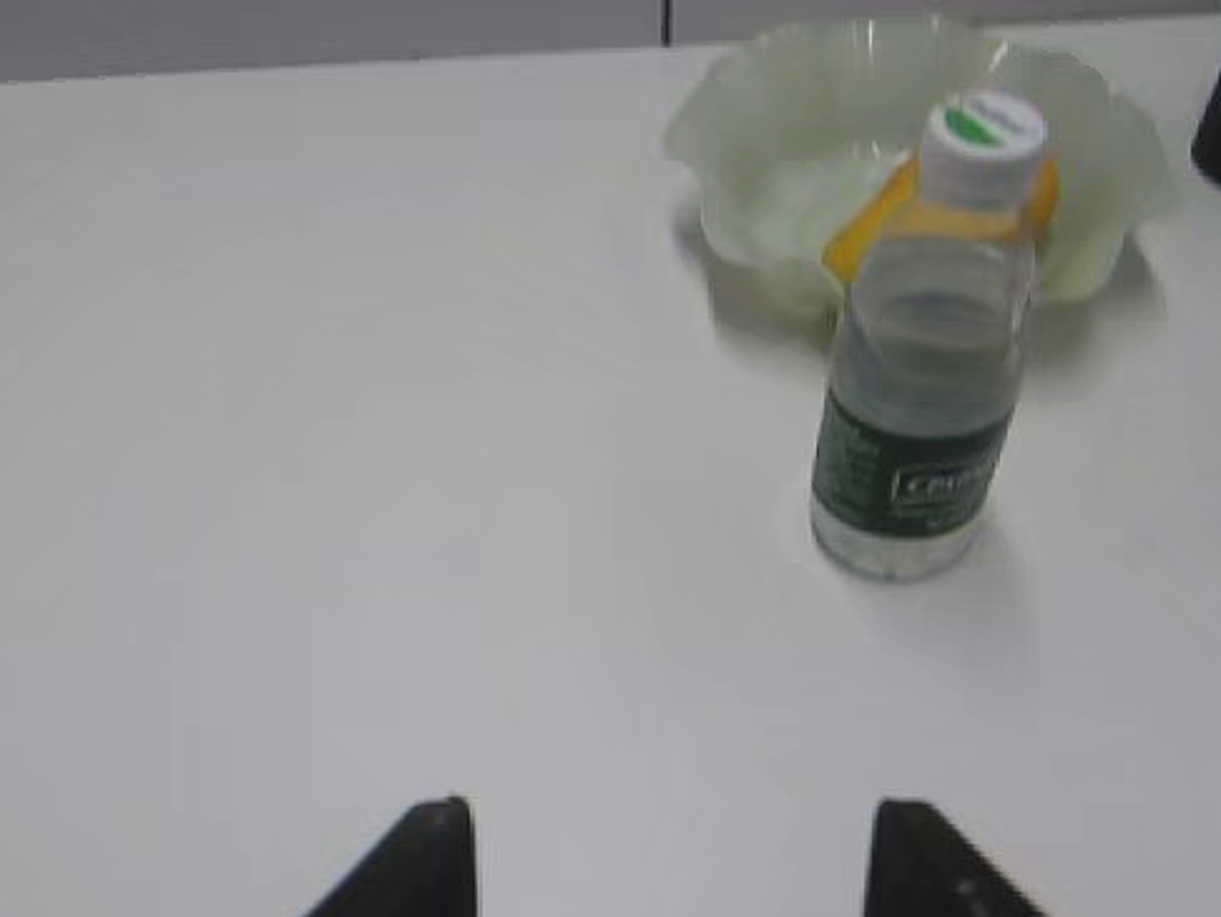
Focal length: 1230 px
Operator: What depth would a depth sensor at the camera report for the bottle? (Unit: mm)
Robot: 370 millimeters
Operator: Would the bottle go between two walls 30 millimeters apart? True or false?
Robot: false
